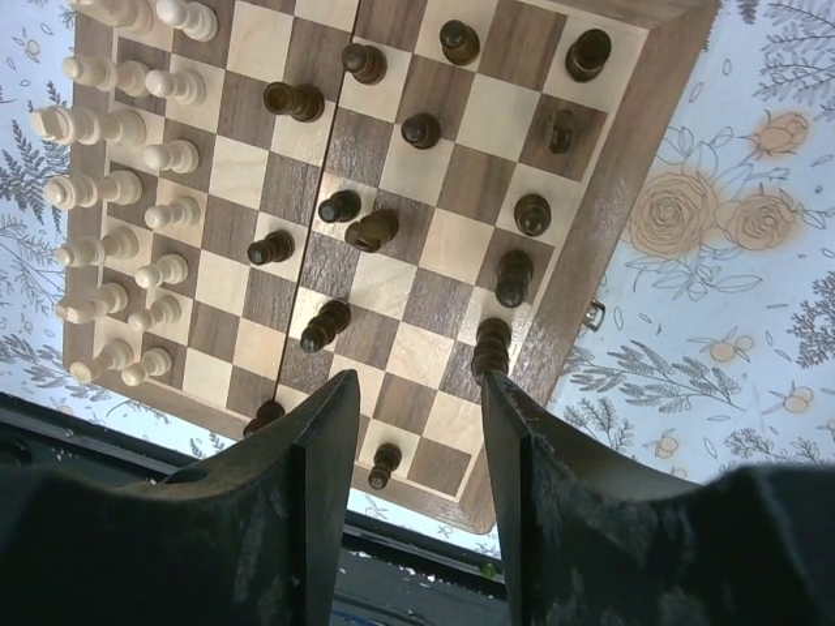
> Is there more horizontal room between the pale cream chessmen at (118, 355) and the left edge of the photo than between it and the right edge?
no
> Tracing a straight line with your finger from the pale cream chessmen toward the taller dark chessman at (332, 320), do you move left or right?
right
> Suppose a hand presses on the camera-view left side of the taller dark chessman and shoves it sideways; will the taller dark chessman go toward the gripper or away from the gripper?
toward the gripper
